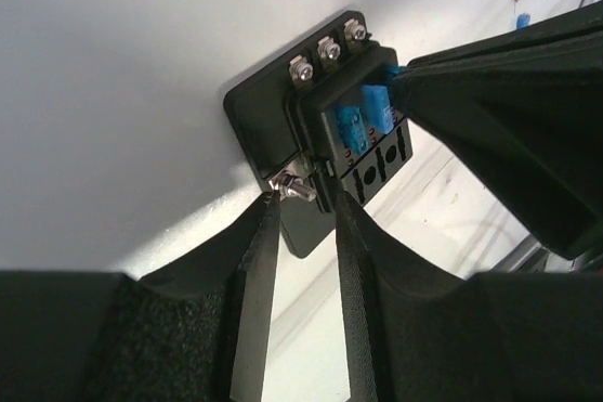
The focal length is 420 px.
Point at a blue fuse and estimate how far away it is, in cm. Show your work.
Position in the image: (376, 94)
Edges: (373, 86), (383, 134)
Size in pixels = √((383 − 373)² + (134 − 86)²) = 49 px
Actual size ≈ 1.9 cm
Depth = focal length × actual size ÷ size in pixels = 420 × 1.9 ÷ 49 = 16.3 cm
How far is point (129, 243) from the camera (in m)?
0.131
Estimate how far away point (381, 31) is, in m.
0.187
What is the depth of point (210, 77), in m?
0.134
